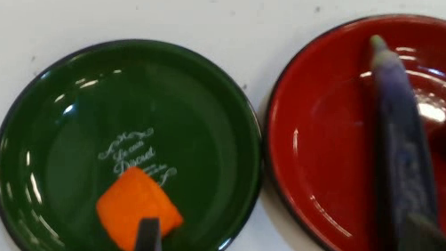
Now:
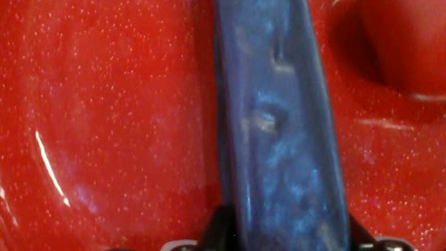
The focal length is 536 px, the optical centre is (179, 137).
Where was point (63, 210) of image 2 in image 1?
[306, 183]
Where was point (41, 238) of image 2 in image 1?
[299, 191]
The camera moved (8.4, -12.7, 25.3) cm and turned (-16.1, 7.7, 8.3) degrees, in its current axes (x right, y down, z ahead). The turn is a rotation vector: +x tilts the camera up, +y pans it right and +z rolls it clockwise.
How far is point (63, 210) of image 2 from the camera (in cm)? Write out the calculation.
Match in image 1: (306, 183)
Lens distortion: small
Without the rotation = (306, 183) rotated by (16.1, -7.7, -8.3) degrees = (228, 18)
Parallax in y = 18 − 210 = -192 px
Pixels from centre = 18 − 137 = -119 px
Depth = (focal length × move down − pixels from centre × move ahead) ÷ parallax = (536 × (-12.7) − (-119) × 25.3) ÷ (-192) = (-6807.2 − (-3010.7)) ÷ (-192) = -3796.5 ÷ (-192) = 19.8 cm
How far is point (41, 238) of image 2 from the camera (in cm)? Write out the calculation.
Match in image 1: (299, 191)
Lens distortion: small
Without the rotation = (299, 191) rotated by (16.1, -7.7, -8.3) degrees = (222, 27)
Parallax in y = 27 − 238 = -211 px
Pixels from centre = 27 − 137 = -110 px
Depth = (focal length × move down − pixels from centre × move ahead) ÷ parallax = (536 × (-12.7) − (-110) × 25.3) ÷ (-211) = (-6807.2 − (-2783)) ÷ (-211) = -4024.2 ÷ (-211) = 19.1 cm
